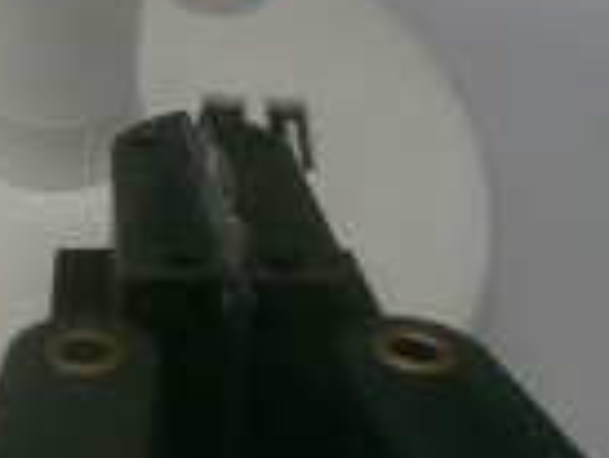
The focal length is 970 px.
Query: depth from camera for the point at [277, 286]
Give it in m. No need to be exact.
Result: 0.08 metres
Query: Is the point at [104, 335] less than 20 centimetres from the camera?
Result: yes
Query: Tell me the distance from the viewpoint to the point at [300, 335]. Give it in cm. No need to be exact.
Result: 8 centimetres
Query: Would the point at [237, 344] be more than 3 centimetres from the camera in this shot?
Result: yes
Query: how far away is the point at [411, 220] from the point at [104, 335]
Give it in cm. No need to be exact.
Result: 6 centimetres
